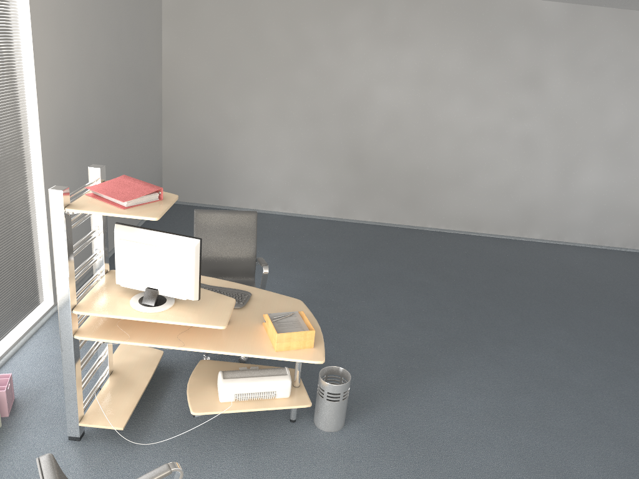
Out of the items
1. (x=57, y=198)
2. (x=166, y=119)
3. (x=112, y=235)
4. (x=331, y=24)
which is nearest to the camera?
(x=57, y=198)

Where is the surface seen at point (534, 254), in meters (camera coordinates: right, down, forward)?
(2.75, 0.20, 7.09)

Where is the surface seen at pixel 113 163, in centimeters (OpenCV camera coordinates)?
(-210, -78, 565)

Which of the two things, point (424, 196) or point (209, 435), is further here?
point (424, 196)

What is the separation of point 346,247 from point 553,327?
97.9 inches

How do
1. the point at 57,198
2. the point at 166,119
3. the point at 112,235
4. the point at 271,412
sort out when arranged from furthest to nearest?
1. the point at 166,119
2. the point at 112,235
3. the point at 271,412
4. the point at 57,198

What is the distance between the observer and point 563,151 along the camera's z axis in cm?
716

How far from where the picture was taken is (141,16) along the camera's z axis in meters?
6.03

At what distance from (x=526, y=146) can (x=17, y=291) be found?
6.00 meters

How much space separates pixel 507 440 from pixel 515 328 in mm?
1677

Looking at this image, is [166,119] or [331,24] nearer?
[331,24]

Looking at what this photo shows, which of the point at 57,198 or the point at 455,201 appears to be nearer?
the point at 57,198

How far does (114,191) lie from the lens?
2957 millimetres

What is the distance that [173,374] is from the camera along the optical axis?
158 inches

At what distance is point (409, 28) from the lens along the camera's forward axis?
6.68 m

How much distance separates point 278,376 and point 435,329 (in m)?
2.08

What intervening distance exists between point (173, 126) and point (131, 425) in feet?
15.1

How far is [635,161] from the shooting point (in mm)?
7178

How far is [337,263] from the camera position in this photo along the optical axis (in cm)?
619

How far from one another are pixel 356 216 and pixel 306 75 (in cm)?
198

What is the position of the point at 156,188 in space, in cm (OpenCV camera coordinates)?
(-89, -28, 302)

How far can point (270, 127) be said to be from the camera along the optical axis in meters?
7.16

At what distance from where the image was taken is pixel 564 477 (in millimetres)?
3437
